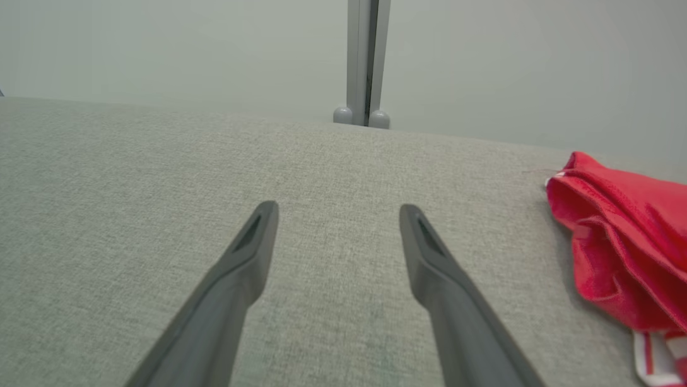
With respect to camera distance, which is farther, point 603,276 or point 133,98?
point 133,98

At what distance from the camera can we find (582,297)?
0.496 feet

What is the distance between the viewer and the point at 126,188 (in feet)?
0.687

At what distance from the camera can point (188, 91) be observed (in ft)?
2.090

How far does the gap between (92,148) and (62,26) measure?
59.0 centimetres

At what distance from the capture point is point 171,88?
64.1cm

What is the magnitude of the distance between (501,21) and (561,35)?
8.7 cm

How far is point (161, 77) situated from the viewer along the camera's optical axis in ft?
2.066

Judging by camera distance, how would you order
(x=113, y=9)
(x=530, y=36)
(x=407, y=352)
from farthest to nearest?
(x=113, y=9) → (x=530, y=36) → (x=407, y=352)

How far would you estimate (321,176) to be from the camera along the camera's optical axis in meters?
0.224

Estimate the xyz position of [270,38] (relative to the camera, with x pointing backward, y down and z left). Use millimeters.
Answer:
(-531, -269, 128)

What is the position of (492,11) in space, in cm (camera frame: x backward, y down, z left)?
(-43.4, -26.1, -21.3)

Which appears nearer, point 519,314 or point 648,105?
point 519,314

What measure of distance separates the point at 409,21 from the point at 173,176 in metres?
0.417

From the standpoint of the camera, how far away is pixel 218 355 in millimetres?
61

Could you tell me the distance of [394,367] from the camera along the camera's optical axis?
0.411ft

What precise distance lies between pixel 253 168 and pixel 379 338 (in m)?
0.152

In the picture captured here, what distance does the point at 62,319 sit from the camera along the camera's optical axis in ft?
0.449

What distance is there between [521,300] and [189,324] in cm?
15.0

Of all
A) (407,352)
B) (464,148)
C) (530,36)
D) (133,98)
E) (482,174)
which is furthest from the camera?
(133,98)

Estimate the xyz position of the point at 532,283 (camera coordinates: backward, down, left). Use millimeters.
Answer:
(-157, 47, -97)

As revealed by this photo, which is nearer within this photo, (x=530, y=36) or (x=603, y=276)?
(x=603, y=276)

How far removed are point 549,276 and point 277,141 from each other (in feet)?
0.719
